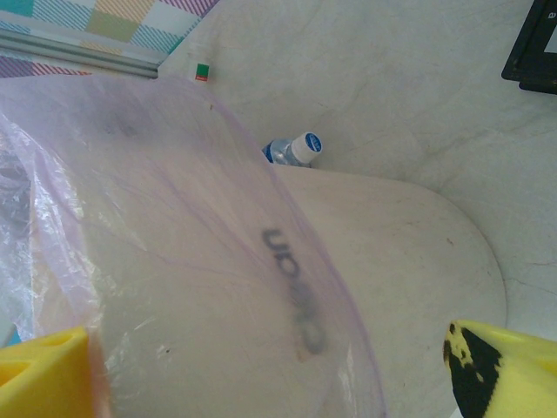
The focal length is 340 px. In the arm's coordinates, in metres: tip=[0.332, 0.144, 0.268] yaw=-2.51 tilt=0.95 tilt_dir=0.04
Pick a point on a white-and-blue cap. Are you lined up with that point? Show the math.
White-and-blue cap: at (300, 146)
Spot straight below the gripper: (534, 255)
Offset right in the picture ≈ -0.209 m
Offset up in the picture ≈ 0.112 m
Picture right, in the arm's axes = (cos(yaw), sin(yaw)) = (cos(-2.51), sin(-2.51)) = (-0.807, -0.590)
Picture up, in the arm's axes = (-sin(yaw), cos(yaw)) = (0.590, -0.807)
Move = offset right · picture right + offset up · picture up = -0.209 · (-0.807, -0.590) + 0.112 · (0.590, -0.807) = (0.235, 0.033) m
New position = tip + move = (0.332, 0.144) + (0.235, 0.033) = (0.567, 0.177) m
Distance to move = √(0.235² + 0.033²) = 0.237 m
Lined up (within 0.02 m)? 0.237 ≥ 0.02, so no
